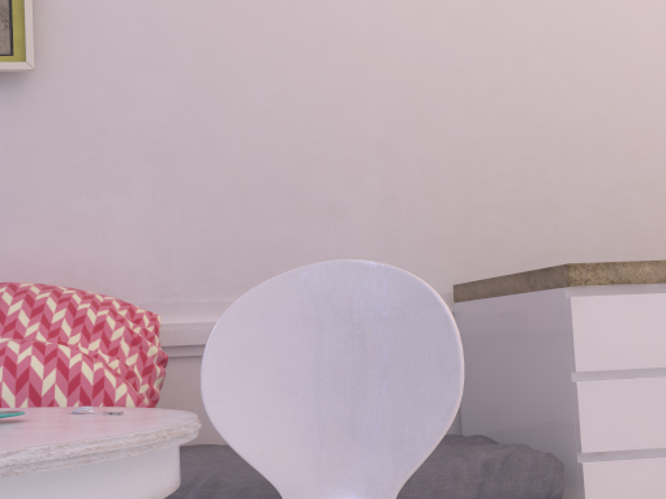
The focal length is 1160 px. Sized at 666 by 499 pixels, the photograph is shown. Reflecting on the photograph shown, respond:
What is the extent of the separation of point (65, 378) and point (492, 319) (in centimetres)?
100

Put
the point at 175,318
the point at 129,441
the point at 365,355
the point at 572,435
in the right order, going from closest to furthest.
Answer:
the point at 129,441 → the point at 365,355 → the point at 572,435 → the point at 175,318

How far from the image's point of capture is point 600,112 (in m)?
3.13

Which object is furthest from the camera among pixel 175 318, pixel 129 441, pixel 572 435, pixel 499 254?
pixel 499 254

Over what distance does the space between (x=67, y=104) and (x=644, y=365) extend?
1.46 meters

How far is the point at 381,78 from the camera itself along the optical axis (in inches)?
118

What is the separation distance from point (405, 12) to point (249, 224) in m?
0.70

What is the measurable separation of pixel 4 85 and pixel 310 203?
0.81m

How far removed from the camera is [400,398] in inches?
71.2

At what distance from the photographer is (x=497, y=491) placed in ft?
7.15

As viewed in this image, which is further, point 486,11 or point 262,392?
point 486,11

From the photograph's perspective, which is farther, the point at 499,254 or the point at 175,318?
the point at 499,254

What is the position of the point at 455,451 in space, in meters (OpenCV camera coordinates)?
(0.23, 0.38, 2.20)

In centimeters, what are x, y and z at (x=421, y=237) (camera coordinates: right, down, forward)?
(22, -3, 298)

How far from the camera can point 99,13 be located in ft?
9.29

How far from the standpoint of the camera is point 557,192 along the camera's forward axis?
3.08m

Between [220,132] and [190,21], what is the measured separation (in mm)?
291

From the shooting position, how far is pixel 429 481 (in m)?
2.15

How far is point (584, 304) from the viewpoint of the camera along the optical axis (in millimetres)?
2310

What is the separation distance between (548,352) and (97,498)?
1.51 m

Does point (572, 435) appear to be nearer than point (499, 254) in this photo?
Yes

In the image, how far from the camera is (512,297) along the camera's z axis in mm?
2577

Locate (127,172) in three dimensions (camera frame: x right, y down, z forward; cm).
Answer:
(-51, -19, 281)
